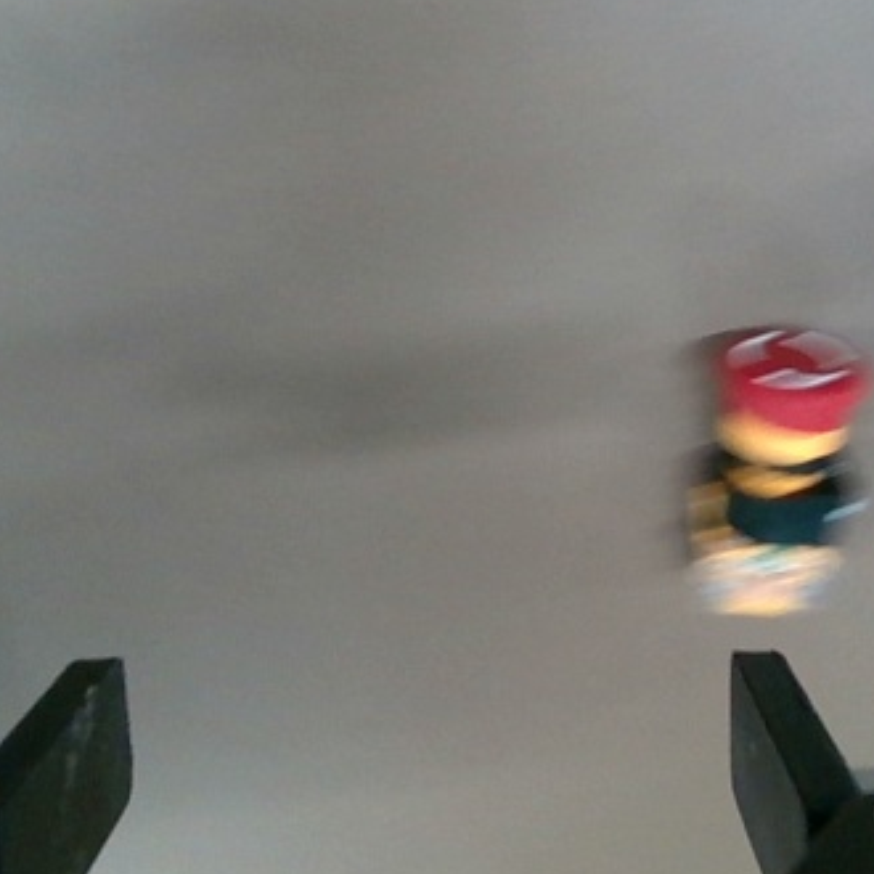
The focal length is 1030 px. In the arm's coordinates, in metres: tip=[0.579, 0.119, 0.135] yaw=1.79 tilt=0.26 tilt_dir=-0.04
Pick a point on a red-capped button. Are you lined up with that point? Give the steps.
Red-capped button: at (779, 456)
Spot straight below the gripper: (485, 338)
Gap right in the picture: about 0.079 m
Gap up in the picture: about -0.022 m
Picture right, in the arm's axes = (cos(yaw), sin(yaw)) = (cos(1.79), sin(1.79)) = (-0.217, 0.976)
Picture up, in the arm's axes = (-sin(yaw), cos(yaw)) = (-0.976, -0.217)
Move = gap right * picture right + gap up * picture up = 0.079 * (-0.217, 0.976) + (-0.022) * (-0.976, -0.217) = (0.004, 0.082) m
Goal = tip + move = (0.579, 0.119) + (0.004, 0.082) = (0.583, 0.201) m
Length of the move = sqrt(0.004^2 + 0.082^2) = 0.082 m
Lined up (within 0.02 m)? 0.082 >= 0.02, so no
